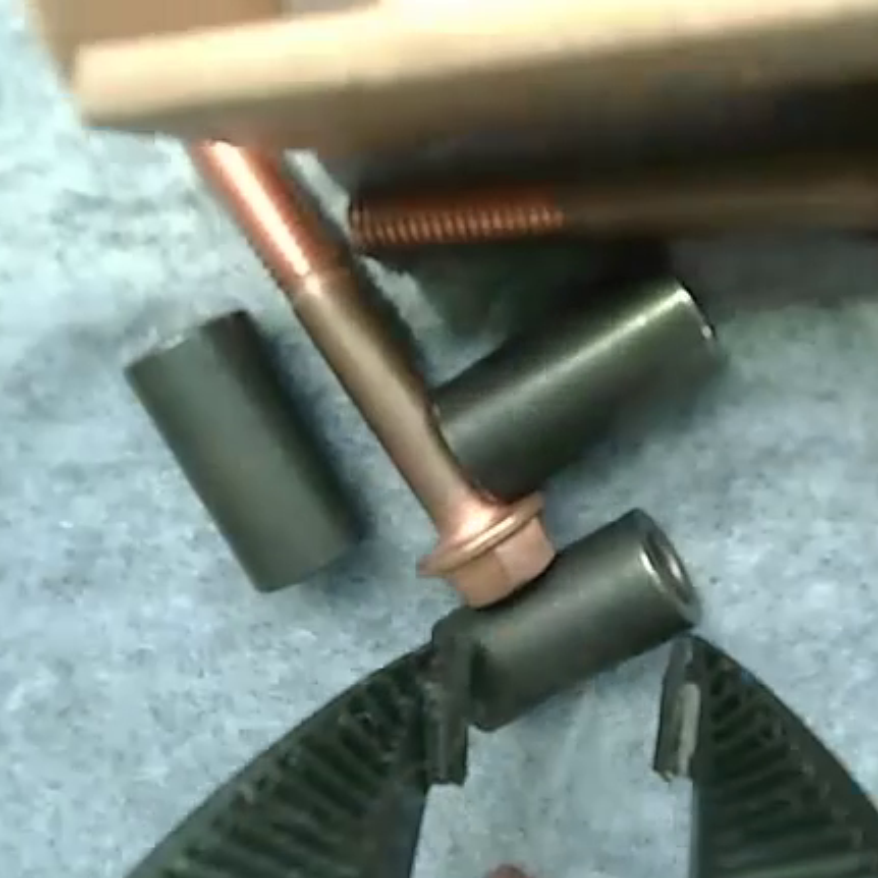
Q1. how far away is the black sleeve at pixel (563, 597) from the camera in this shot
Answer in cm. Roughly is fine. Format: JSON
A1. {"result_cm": 12}

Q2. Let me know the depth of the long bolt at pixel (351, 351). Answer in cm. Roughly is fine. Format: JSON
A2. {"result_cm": 12}

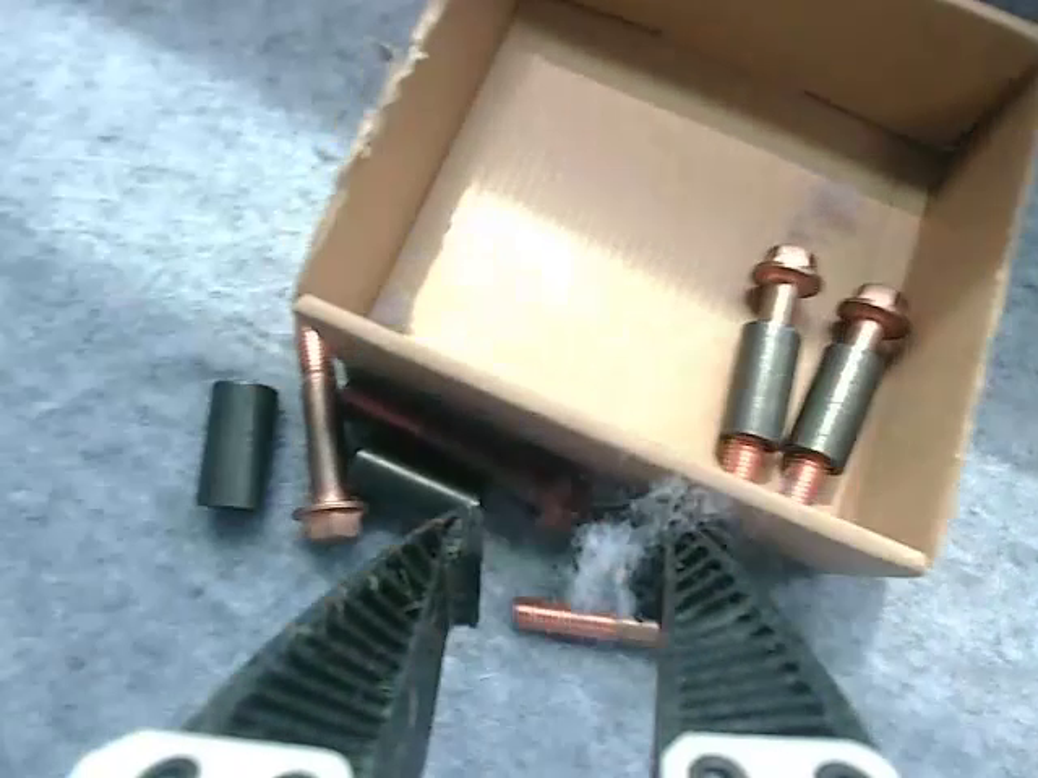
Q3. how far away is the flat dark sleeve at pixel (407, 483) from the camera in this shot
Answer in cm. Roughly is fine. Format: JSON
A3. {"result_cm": 19}

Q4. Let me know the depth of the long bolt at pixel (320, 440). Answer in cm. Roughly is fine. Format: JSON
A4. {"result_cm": 20}

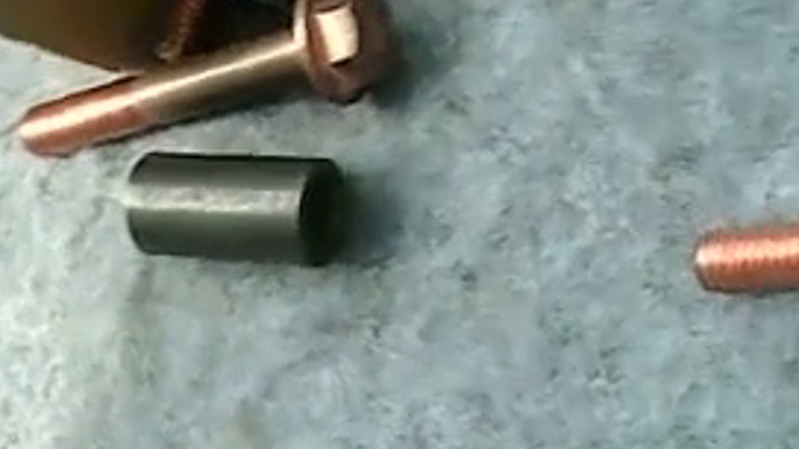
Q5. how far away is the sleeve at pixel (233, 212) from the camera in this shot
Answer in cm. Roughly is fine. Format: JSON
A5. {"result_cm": 21}

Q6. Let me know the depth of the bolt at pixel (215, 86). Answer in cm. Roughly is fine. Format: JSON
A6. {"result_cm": 22}

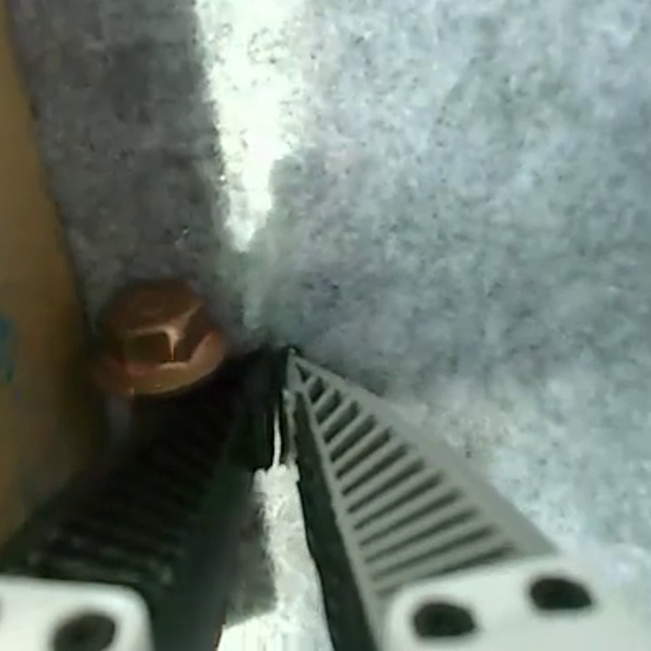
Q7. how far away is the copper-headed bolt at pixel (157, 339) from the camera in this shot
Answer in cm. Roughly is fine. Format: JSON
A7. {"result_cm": 10}

